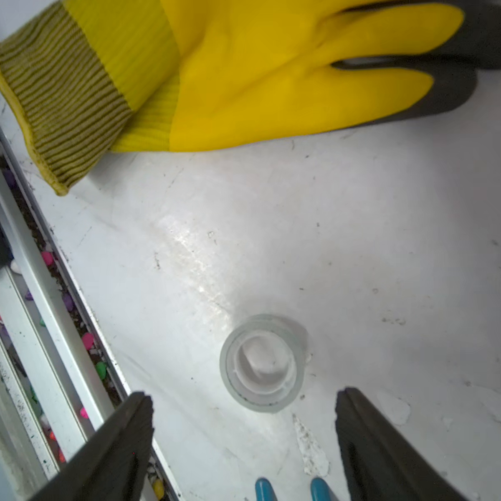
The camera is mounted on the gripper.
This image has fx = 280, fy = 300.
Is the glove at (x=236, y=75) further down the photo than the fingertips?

No

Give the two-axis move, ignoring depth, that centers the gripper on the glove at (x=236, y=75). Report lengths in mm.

4 mm left and 95 mm up

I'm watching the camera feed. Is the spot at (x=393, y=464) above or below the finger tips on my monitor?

Below

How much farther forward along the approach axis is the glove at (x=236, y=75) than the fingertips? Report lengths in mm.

Roughly 87 mm

